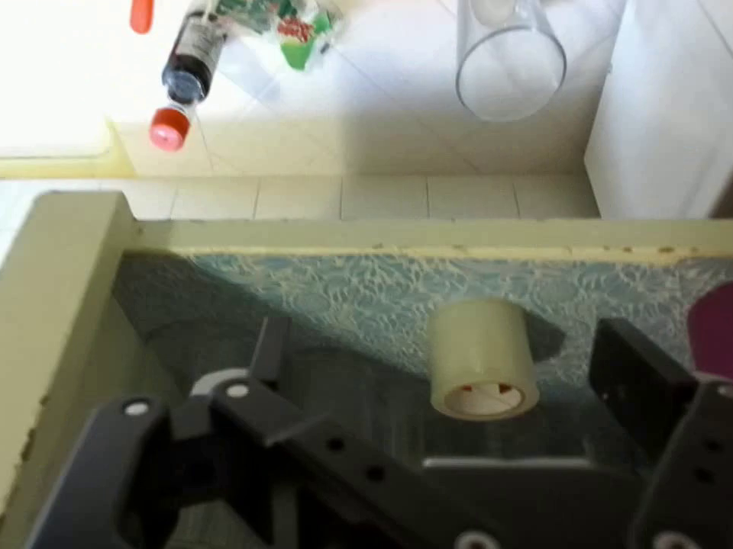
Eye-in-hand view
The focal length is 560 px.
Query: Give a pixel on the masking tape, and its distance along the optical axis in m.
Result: (479, 354), 0.310 meters
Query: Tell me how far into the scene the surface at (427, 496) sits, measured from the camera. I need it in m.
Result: It's 0.078 meters away.
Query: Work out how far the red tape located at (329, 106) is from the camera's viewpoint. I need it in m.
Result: I can't answer that: there isn't a red tape in the photo.
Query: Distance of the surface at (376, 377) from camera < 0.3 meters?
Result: no
